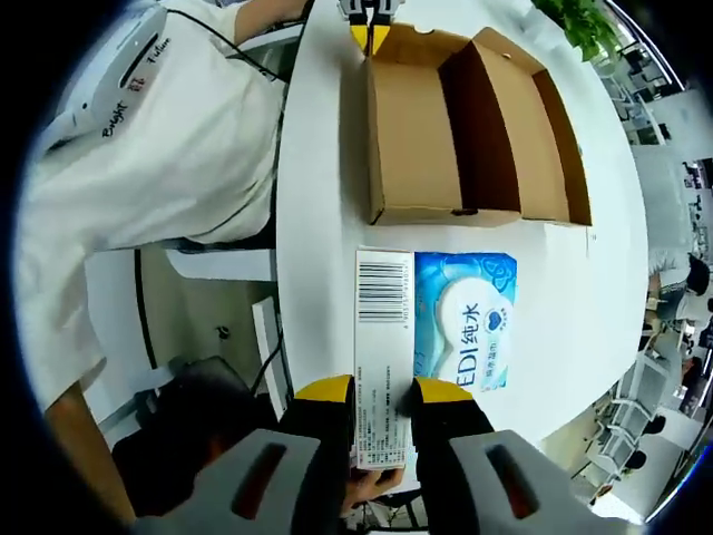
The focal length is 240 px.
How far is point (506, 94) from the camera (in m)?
0.21
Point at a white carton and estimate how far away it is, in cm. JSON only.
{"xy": [383, 334], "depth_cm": 10.3}
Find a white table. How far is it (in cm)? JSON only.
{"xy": [323, 268], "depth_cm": 27.5}
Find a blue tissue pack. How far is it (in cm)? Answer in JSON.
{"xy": [468, 318], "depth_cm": 17.3}
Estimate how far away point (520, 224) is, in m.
0.31
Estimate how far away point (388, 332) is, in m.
0.10
